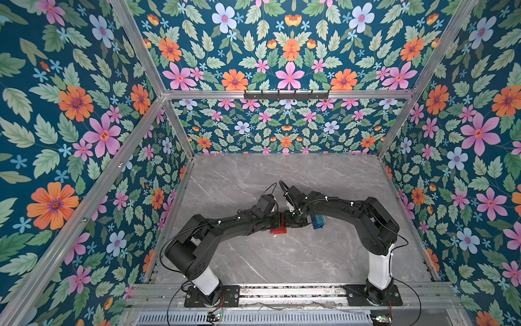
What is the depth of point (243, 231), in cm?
63.7
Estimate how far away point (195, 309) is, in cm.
73.8
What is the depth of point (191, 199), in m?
1.043
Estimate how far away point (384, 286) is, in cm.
62.5
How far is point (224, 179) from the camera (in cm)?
112.0
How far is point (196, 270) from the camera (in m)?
0.468
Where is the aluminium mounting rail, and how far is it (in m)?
(259, 297), 0.769 m
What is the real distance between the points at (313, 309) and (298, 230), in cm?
30.5
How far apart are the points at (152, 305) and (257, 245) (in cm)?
44.3
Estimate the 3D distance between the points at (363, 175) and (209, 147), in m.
0.939
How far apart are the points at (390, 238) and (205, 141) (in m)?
1.055
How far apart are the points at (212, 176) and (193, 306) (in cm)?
62.0
